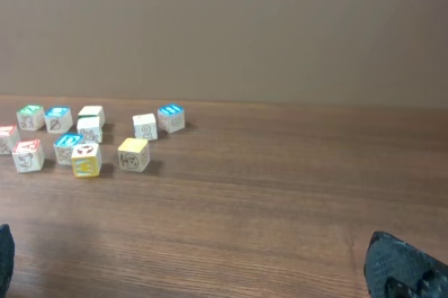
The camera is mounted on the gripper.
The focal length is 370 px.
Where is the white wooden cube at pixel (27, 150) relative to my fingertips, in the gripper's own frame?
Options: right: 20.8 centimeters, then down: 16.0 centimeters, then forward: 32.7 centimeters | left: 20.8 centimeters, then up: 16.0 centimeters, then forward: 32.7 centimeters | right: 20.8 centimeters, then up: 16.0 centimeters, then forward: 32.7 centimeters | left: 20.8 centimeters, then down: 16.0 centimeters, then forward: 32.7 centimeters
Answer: left: 20.8 centimeters, then down: 16.0 centimeters, then forward: 32.7 centimeters
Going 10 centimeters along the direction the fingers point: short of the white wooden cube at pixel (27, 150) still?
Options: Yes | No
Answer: Yes
